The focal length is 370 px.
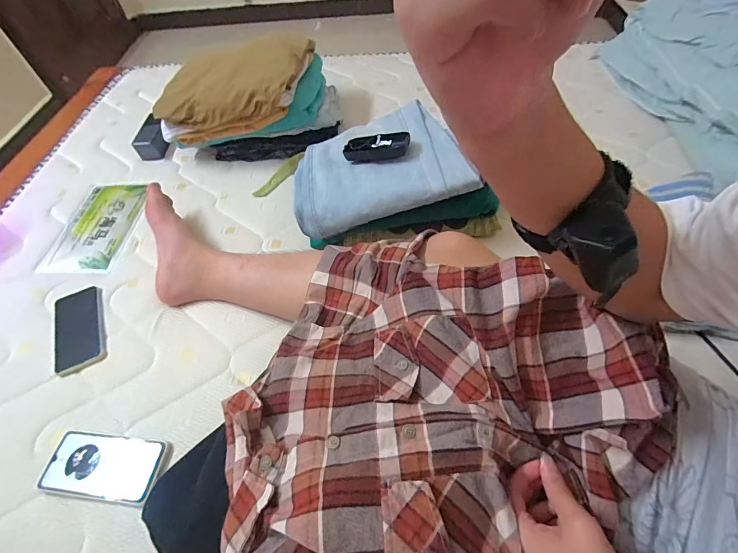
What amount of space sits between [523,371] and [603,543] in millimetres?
150

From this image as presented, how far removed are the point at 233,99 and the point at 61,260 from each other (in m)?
0.459

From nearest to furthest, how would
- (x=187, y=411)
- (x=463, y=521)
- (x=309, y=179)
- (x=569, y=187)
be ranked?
(x=569, y=187) → (x=463, y=521) → (x=187, y=411) → (x=309, y=179)

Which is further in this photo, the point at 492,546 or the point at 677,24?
the point at 677,24

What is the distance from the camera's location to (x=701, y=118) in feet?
2.465

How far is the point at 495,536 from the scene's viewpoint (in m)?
0.320

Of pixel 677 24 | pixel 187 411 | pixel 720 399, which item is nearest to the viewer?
pixel 720 399

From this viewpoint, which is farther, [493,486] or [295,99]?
[295,99]

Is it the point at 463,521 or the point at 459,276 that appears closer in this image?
the point at 463,521

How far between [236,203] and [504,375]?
2.093 feet

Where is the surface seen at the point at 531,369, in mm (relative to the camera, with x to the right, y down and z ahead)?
(169, 97, 390)

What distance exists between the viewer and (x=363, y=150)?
61.3cm

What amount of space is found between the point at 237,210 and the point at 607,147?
2.756ft

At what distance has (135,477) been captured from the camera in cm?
48.0

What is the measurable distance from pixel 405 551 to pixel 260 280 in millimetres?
408

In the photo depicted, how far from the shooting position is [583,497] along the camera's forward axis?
0.362 meters

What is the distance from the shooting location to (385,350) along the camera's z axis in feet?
1.479

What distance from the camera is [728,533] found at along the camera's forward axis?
0.317m

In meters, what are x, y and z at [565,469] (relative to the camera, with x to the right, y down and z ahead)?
(0.198, 0.194, 0.375)

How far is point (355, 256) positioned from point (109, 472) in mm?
427

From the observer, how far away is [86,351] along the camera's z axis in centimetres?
59.6

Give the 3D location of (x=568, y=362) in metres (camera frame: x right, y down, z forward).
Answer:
(0.205, 0.088, 0.383)

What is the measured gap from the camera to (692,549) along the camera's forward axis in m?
0.327
